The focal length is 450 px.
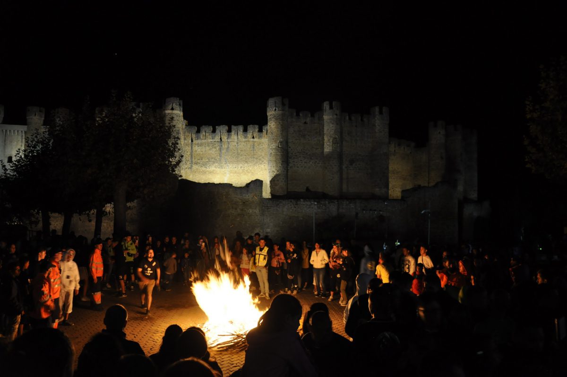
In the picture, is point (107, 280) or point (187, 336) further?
point (107, 280)

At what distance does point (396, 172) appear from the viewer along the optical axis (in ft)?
150

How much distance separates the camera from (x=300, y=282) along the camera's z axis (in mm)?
14047

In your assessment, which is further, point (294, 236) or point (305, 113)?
point (305, 113)

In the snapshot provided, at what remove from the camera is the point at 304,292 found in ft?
45.4

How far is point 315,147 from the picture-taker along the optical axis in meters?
40.8

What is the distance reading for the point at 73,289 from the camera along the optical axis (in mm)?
9516

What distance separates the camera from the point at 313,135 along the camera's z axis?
134 feet

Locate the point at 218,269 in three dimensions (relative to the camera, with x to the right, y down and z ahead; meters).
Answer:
(-2.03, 2.53, 13.93)

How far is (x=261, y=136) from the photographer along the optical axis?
134ft

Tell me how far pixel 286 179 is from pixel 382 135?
1047 cm

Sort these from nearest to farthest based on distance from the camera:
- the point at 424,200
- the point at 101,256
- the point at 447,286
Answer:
the point at 447,286
the point at 101,256
the point at 424,200

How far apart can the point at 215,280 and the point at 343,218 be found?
1846 centimetres

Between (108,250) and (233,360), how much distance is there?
824 cm

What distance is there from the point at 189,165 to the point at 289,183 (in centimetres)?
935

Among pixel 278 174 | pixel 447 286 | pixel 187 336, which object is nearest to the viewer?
pixel 187 336

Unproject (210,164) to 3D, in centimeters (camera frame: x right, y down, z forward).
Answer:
(-679, -223, 4112)

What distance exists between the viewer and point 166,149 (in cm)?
2166

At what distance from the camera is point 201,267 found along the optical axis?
574 inches

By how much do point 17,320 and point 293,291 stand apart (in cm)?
802

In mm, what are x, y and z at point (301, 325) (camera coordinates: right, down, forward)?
(384, 2958, 9641)

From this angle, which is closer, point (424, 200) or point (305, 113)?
point (424, 200)

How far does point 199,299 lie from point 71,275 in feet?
9.53
